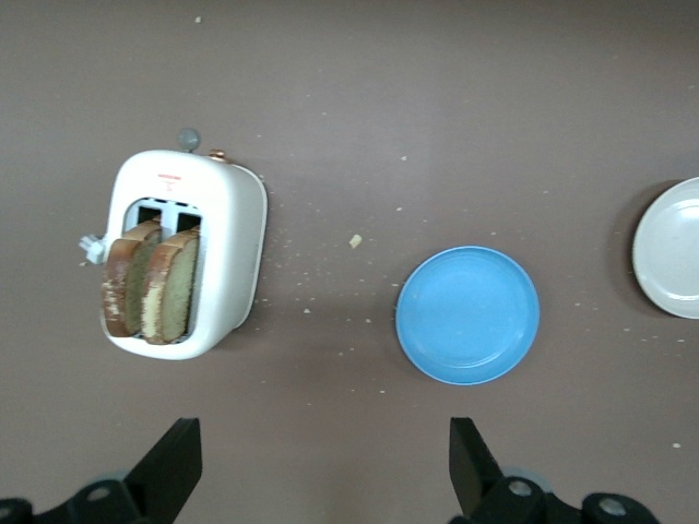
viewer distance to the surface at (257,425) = 63 cm
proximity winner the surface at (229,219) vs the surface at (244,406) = the surface at (229,219)
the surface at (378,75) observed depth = 57 cm
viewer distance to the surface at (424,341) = 61 cm
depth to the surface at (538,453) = 64 cm
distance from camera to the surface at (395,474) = 64 cm
